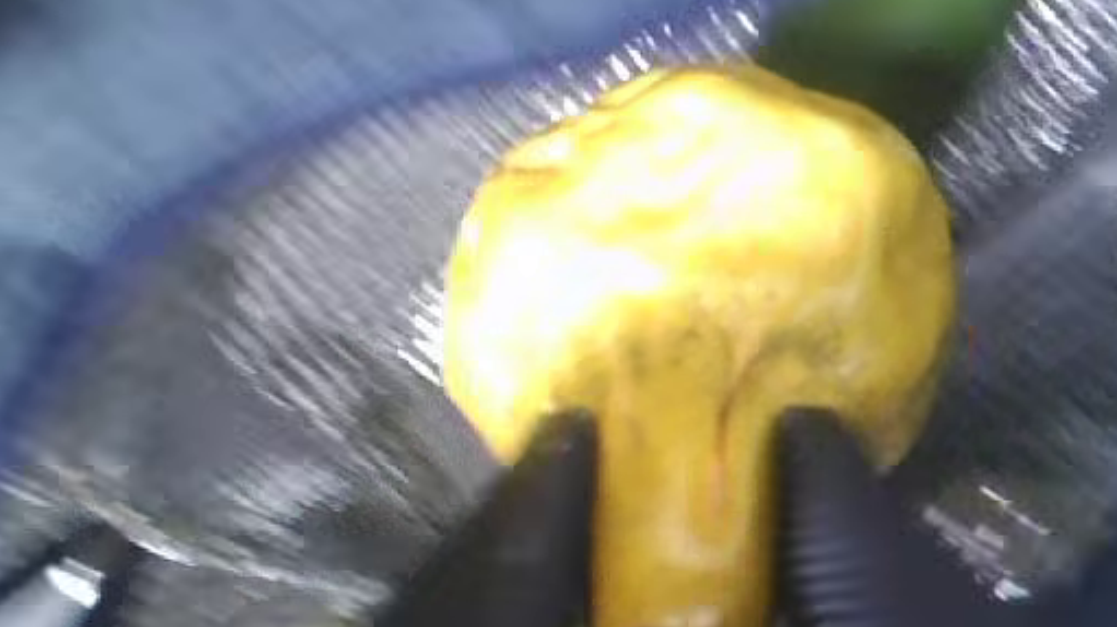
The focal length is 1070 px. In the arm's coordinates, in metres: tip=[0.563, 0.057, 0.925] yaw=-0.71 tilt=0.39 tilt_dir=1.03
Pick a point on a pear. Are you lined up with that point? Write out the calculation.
Pear: pixel (700, 293)
Where the gripper would land: (683, 476)
Gap right in the image ≈ 0.002 m
Gap up in the image ≈ 0.020 m
Image right, in the arm's axes = (cos(yaw), sin(yaw)) = (cos(-0.71), sin(-0.71)) = (0.758, -0.652)
Image up, in the arm's axes = (-sin(yaw), cos(yaw)) = (0.652, 0.758)
Move = gap right * image right + gap up * image up = 0.002 * (0.758, -0.652) + 0.020 * (0.652, 0.758) = (0.015, 0.014) m
New position = tip + move = (0.563, 0.057) + (0.015, 0.014) = (0.578, 0.071) m
Length of the move = sqrt(0.015^2 + 0.014^2) = 0.021 m
Lined up (within 0.02 m)? 0.021 >= 0.02, so no
